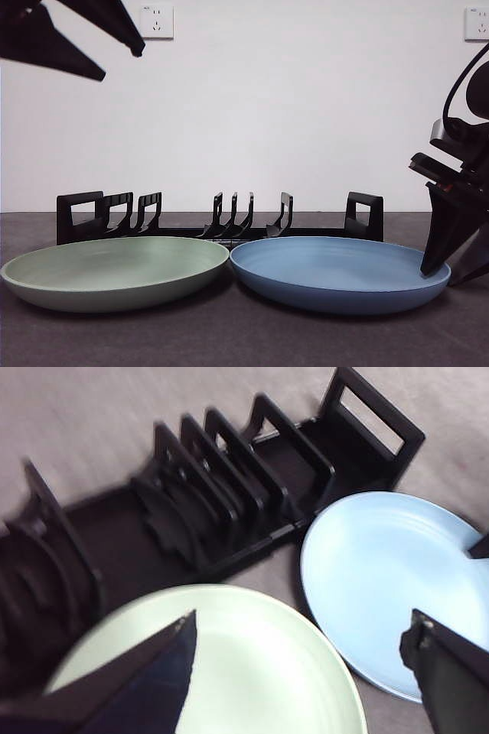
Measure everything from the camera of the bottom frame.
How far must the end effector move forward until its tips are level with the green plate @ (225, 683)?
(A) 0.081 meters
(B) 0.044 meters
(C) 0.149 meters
(C)
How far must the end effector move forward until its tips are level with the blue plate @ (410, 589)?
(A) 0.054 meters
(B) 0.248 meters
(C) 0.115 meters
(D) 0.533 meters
(B)
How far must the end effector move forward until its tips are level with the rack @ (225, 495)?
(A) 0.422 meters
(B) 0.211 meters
(B)
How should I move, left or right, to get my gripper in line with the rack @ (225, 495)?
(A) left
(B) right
(A)
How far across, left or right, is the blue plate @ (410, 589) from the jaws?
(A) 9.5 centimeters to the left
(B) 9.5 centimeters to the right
(B)
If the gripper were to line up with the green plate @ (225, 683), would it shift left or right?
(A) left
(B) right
(A)
